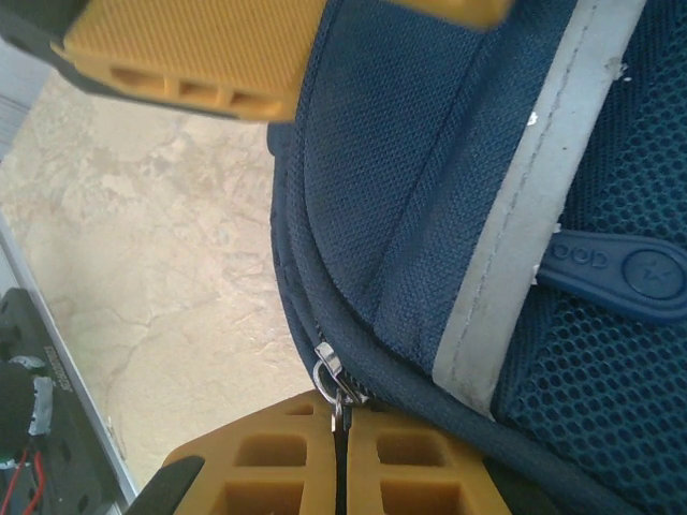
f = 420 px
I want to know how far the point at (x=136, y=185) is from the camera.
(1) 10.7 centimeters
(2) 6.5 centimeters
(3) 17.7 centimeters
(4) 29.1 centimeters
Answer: (4) 29.1 centimeters
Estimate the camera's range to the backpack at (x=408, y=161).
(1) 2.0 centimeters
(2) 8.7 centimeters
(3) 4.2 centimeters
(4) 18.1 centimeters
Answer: (2) 8.7 centimeters
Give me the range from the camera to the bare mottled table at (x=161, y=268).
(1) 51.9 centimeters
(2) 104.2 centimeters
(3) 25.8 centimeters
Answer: (3) 25.8 centimeters
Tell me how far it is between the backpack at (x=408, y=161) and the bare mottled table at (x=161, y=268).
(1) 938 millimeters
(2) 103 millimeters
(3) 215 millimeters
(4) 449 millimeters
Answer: (3) 215 millimeters
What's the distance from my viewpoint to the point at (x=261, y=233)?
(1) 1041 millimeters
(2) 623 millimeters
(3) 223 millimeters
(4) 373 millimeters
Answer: (3) 223 millimeters
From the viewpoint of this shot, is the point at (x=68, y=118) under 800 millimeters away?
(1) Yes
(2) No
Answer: (1) Yes
